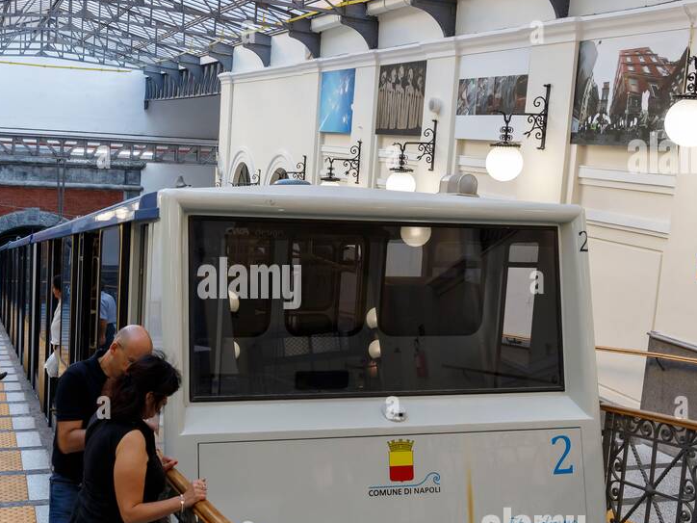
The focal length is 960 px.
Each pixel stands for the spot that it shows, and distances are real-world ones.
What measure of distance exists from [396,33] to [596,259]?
23.3 feet

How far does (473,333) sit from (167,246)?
1.64 metres

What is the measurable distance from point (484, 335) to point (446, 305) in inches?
10.7

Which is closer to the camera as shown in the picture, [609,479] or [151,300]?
[151,300]

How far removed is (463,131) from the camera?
14130 millimetres

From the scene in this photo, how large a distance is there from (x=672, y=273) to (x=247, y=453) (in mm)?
6910

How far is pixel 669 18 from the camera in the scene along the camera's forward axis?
10315 mm

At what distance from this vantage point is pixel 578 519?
4.83 metres

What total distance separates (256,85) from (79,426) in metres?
20.0

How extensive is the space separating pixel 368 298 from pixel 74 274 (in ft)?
13.8

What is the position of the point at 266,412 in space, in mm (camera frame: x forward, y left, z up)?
(4342, 375, -690)

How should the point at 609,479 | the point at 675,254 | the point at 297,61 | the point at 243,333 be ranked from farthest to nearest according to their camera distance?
the point at 297,61 → the point at 675,254 → the point at 609,479 → the point at 243,333

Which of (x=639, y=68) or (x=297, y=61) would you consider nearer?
(x=639, y=68)

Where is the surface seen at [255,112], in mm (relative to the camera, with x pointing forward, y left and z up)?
(23165, 2235, 3554)

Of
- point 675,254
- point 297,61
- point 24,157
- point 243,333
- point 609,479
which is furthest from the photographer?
point 24,157

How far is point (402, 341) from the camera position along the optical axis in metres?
4.76

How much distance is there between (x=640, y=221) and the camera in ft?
35.0

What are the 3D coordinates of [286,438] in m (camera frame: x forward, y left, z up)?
(4.26, 0.28, -0.79)

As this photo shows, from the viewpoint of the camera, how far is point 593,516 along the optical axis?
16.0 feet

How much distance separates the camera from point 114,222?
590 centimetres

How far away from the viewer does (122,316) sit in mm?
5372

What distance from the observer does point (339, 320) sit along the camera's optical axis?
462 centimetres

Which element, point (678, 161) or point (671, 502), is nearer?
point (671, 502)
